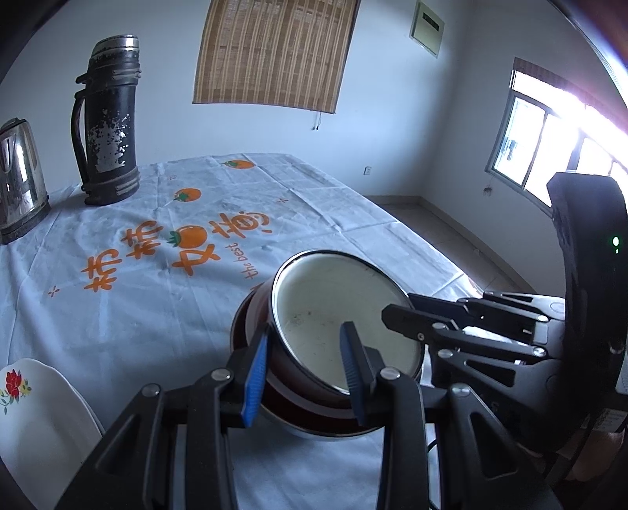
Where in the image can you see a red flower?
(13,384)

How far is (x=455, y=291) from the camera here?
315 millimetres

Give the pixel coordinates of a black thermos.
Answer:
(110, 125)

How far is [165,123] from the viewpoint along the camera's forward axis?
1188 millimetres

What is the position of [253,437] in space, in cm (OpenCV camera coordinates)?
(-3.8, 11.9, 13.6)

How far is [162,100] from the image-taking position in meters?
1.071

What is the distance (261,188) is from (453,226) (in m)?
3.142

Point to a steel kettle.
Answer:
[18,176]

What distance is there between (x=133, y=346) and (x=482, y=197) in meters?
3.369

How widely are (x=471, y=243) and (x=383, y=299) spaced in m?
3.232

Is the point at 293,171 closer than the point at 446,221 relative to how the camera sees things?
Yes

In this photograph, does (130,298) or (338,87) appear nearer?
(130,298)

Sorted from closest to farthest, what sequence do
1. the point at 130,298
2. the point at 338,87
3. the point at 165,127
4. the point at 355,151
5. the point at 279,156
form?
the point at 130,298, the point at 279,156, the point at 165,127, the point at 338,87, the point at 355,151

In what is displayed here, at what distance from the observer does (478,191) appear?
7.780ft

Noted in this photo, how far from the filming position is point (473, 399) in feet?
0.187

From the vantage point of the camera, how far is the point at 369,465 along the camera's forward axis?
0.129 m

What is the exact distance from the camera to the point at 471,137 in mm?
2208

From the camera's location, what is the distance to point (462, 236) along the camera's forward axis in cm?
267.7

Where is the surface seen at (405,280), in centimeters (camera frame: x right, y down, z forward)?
(13.5, 1.6, 31.1)

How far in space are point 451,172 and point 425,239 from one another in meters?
1.227
